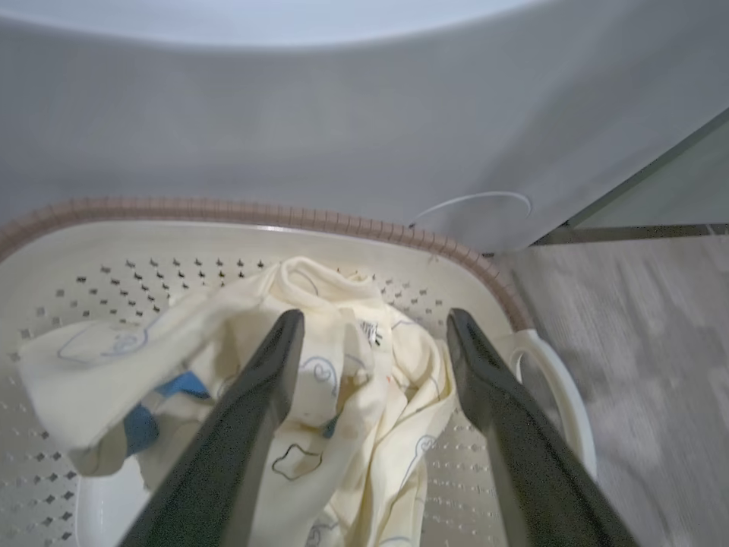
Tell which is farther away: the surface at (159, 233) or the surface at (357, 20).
The surface at (159, 233), it's more distant.
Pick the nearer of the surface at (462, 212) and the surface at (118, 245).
It's the surface at (118, 245).
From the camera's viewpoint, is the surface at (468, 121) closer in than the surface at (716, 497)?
Yes.
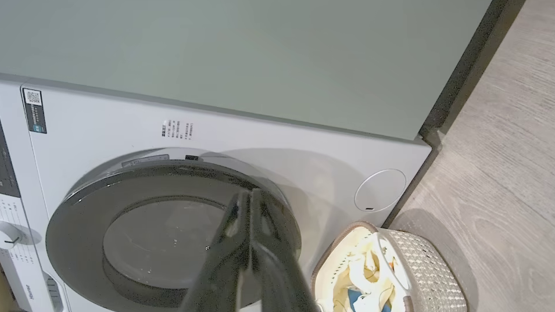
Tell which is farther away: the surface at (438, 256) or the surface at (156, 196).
The surface at (438, 256), it's more distant.
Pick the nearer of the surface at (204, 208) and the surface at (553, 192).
It's the surface at (553, 192).
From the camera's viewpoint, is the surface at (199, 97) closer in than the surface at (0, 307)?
Yes.
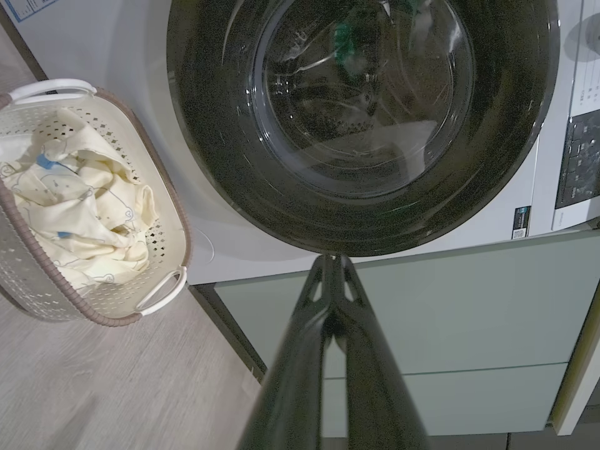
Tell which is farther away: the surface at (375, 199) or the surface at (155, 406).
The surface at (155, 406), it's more distant.
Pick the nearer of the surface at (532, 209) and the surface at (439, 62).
It's the surface at (439, 62).
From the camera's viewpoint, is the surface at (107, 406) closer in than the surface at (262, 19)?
No.
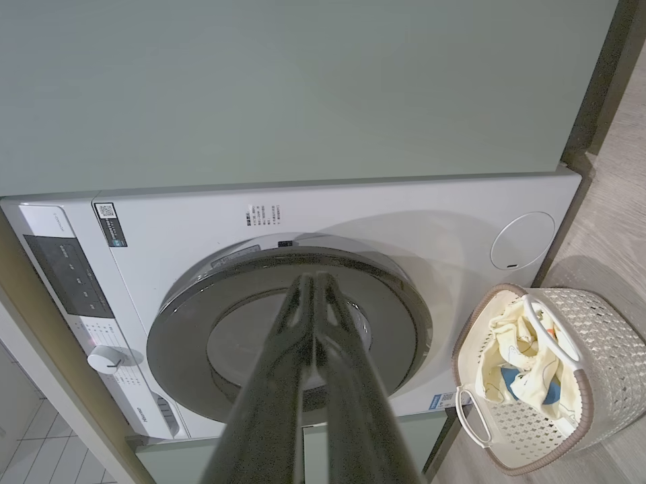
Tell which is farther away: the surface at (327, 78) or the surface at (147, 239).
The surface at (147, 239), it's more distant.
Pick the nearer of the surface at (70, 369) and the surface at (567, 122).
It's the surface at (567, 122).
